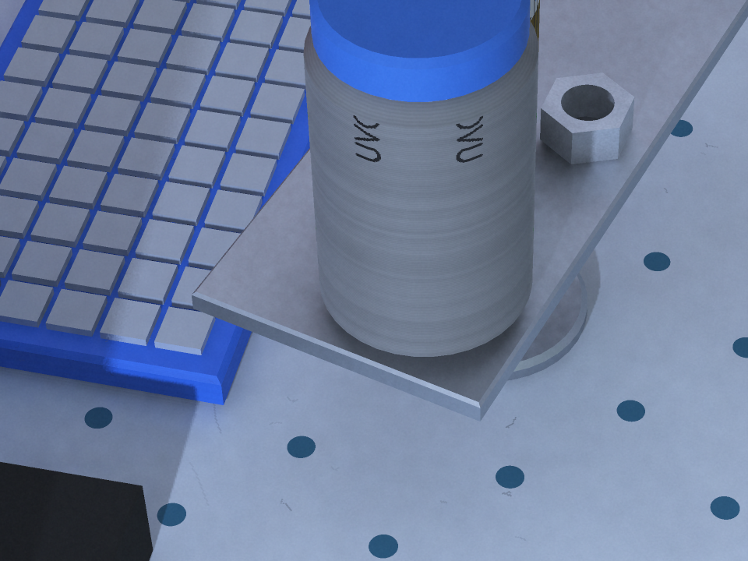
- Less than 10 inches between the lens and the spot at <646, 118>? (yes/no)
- No
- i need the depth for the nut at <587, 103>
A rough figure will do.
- 29 inches
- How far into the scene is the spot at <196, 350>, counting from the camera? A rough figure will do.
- 30 inches
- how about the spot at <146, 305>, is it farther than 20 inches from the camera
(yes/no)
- Yes
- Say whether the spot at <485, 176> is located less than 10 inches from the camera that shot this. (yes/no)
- No
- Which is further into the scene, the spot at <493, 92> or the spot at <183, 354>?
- The spot at <183, 354>
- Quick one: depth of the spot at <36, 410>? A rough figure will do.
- 30 inches
